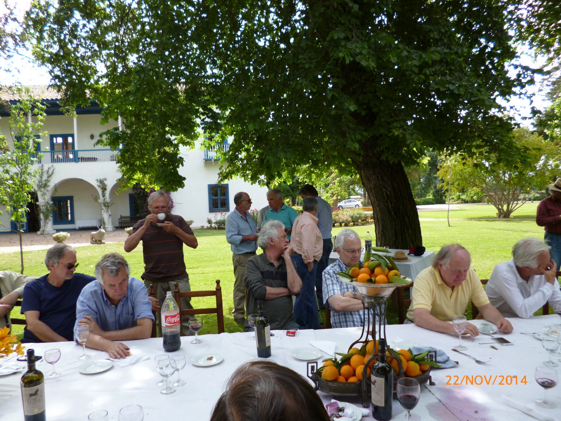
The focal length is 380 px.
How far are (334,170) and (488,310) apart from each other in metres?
6.90

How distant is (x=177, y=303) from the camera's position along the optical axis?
3650 millimetres

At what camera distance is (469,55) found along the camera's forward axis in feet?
17.3

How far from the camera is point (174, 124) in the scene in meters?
5.32

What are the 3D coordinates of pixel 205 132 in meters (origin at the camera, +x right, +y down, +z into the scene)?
(-1.19, -1.23, 6.01)

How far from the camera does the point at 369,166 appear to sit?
6473 mm

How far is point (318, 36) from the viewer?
5.28 m

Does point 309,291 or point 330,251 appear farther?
point 330,251

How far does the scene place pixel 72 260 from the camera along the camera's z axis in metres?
3.49

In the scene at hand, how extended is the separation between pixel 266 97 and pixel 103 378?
14.4 feet

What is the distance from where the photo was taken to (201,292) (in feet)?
12.1

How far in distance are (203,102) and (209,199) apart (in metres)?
16.8

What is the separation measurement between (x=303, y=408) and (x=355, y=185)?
107ft

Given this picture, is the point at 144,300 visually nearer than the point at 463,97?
Yes

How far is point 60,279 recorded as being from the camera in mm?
3522

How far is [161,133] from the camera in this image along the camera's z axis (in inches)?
212

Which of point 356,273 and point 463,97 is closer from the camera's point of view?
point 356,273

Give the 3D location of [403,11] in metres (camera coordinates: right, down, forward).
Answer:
(1.82, -2.95, 5.57)

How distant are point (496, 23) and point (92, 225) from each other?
876 inches

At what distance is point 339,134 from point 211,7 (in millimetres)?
3101

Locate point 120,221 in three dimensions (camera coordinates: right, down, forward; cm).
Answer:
(-941, 68, 2222)

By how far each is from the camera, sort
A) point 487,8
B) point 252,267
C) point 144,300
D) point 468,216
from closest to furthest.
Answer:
point 144,300
point 252,267
point 487,8
point 468,216

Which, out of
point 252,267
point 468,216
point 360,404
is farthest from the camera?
point 468,216
